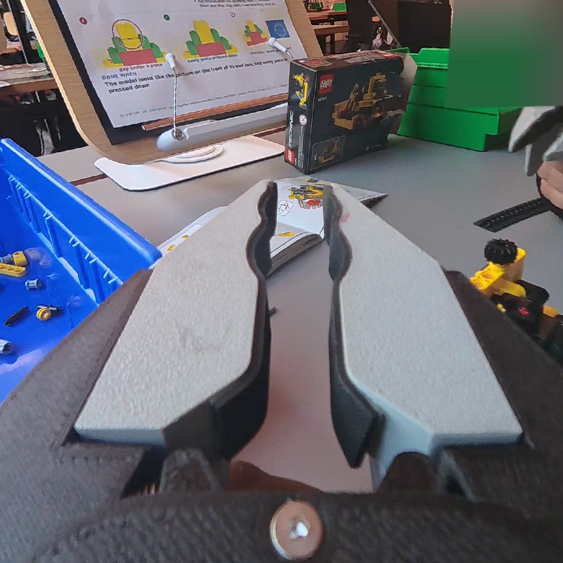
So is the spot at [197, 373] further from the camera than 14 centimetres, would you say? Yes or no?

no

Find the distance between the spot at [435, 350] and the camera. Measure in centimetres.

That's 7.8 centimetres.

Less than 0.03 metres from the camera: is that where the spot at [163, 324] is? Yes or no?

no

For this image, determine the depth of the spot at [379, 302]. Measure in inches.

That's 3.4 inches.

